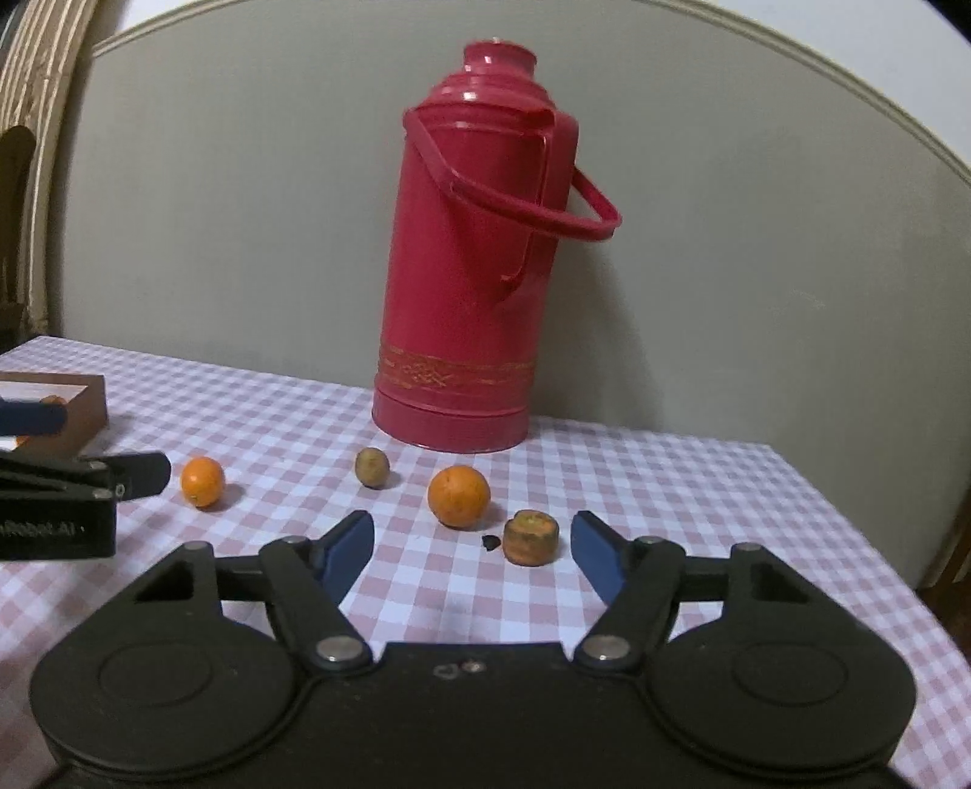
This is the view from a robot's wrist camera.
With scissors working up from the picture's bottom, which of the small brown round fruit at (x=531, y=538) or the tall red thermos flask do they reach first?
The small brown round fruit

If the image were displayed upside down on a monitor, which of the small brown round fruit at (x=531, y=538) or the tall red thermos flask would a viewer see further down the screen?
The tall red thermos flask

